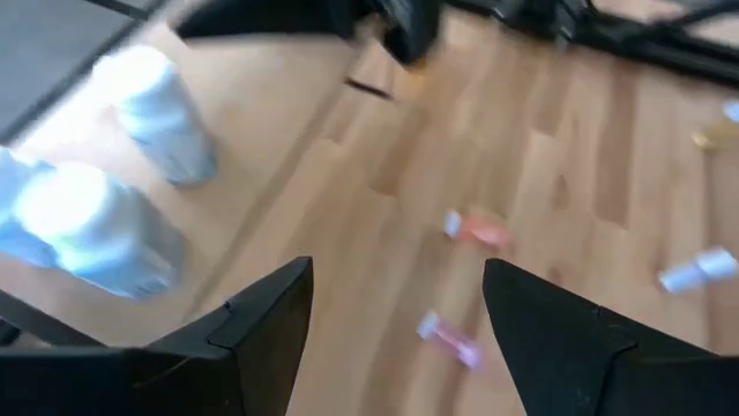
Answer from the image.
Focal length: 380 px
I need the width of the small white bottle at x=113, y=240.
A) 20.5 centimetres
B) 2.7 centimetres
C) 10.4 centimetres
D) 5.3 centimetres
D) 5.3 centimetres

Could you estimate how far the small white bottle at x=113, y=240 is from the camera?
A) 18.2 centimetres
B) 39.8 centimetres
A) 18.2 centimetres

